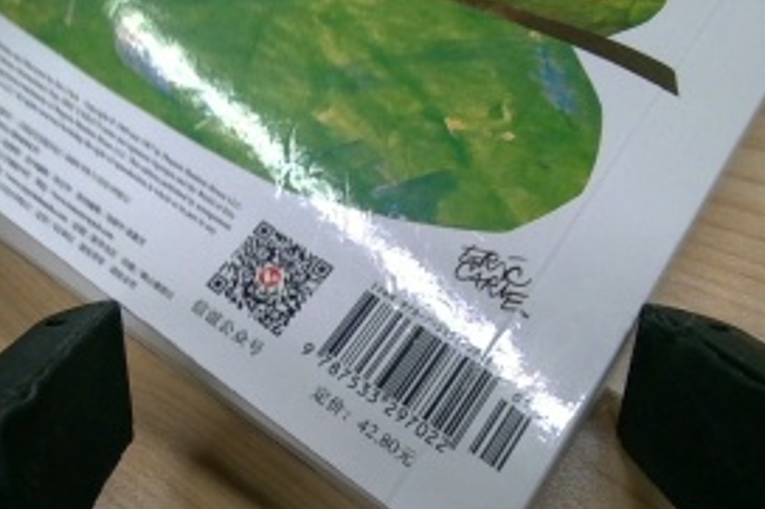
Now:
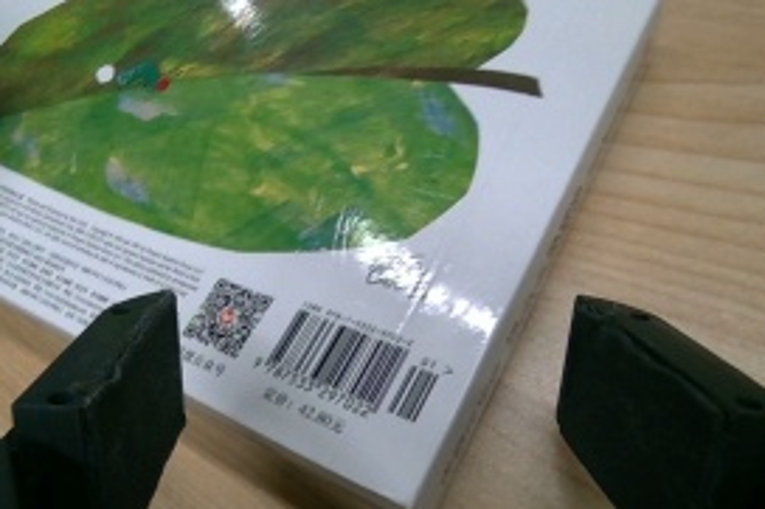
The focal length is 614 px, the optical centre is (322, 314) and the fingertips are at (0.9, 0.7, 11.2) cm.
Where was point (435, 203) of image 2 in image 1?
[545, 194]
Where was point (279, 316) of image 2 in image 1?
[340, 293]
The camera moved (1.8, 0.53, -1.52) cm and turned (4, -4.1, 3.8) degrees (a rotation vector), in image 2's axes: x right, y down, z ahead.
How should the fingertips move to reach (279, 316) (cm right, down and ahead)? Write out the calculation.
Same point in image 1: (340, 293)
Lens distortion: small
Corrected for the turn = (340, 293) rotated by (-4, 4.1, -3.8) degrees = (384, 333)
Parallax in x = 384 - 279 = 105 px
Pixels from centre = 384 - 322 = 62 px
Depth = (focal length * move right - pixels from centre * move ahead) / parallax = (614 * 1.8 - 62 * (-1.52)) / 105 = (1105.2 - (-94.24)) / 105 = 1199.44 / 105 = 11.4 cm
Right of the camera = (x - centre x) * depth / focal length = (279 - 322) * 11.4 / 614 = -0.8 cm
Down from the camera = (y - centre y) * depth / focal length = (316 - 314) * 11.4 / 614 = 0.0 cm
Offset = (right, down, depth) - fingertips = (-0.8, 0.0, 11.4) - (0.9, 0.7, 11.2) = (-1.7, -0.7, 0.2) cm
Between the fingers? yes
